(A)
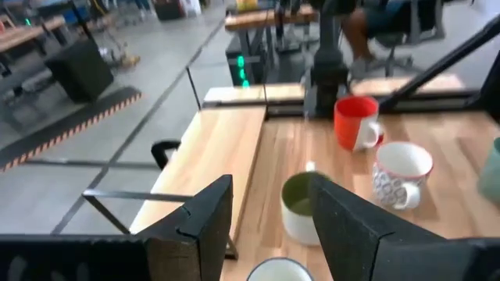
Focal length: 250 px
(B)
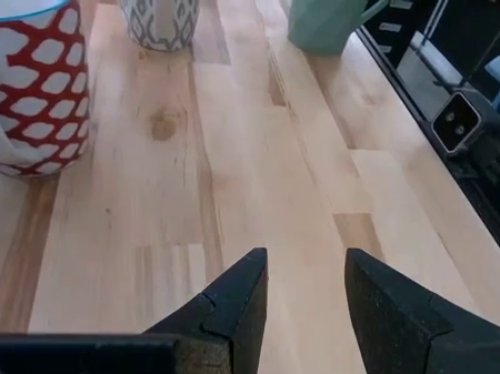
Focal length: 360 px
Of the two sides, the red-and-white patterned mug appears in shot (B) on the left.
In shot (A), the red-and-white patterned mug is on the right.
